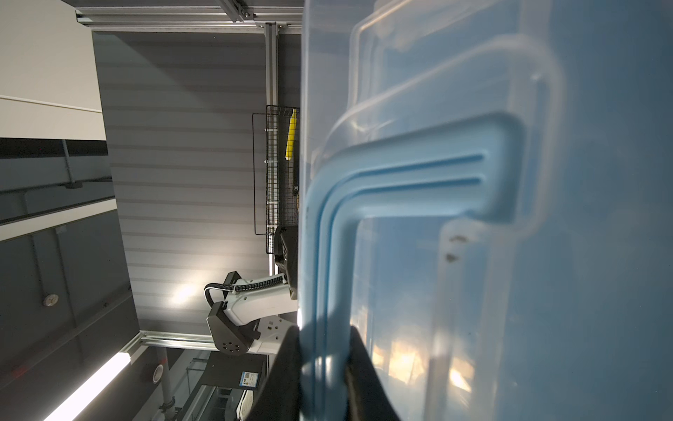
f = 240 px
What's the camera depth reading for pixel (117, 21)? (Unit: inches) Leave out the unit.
26.8
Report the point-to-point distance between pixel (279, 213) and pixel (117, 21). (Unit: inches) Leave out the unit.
27.4
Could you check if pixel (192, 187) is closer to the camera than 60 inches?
yes
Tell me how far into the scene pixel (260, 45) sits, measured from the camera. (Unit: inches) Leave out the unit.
27.2
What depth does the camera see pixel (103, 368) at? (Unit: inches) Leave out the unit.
30.6
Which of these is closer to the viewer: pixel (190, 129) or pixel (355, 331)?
pixel (355, 331)
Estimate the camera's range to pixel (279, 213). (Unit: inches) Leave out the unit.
30.5
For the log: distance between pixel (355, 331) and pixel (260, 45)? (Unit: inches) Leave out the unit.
31.3
